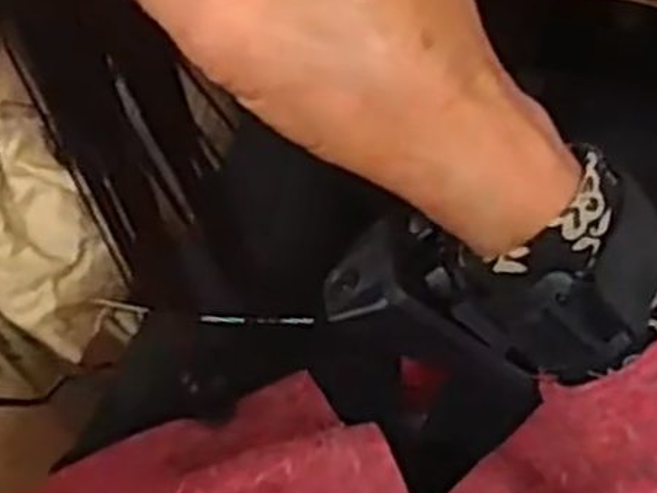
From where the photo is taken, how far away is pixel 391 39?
241mm

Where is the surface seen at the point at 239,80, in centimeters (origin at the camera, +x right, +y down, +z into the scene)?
(-2.0, -4.0, 25.3)

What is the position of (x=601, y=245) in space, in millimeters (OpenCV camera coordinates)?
(69, 0, 252)

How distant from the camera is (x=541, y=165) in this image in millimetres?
253

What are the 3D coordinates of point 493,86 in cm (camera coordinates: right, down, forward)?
(4.2, -4.0, 25.4)

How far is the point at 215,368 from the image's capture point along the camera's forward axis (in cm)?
52.7

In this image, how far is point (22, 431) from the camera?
2.614ft

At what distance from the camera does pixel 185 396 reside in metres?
0.53

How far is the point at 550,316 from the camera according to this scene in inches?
10.36

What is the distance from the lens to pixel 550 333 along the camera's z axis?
26.7 centimetres

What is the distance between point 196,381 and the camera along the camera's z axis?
529 mm

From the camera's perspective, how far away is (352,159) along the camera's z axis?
0.25 meters
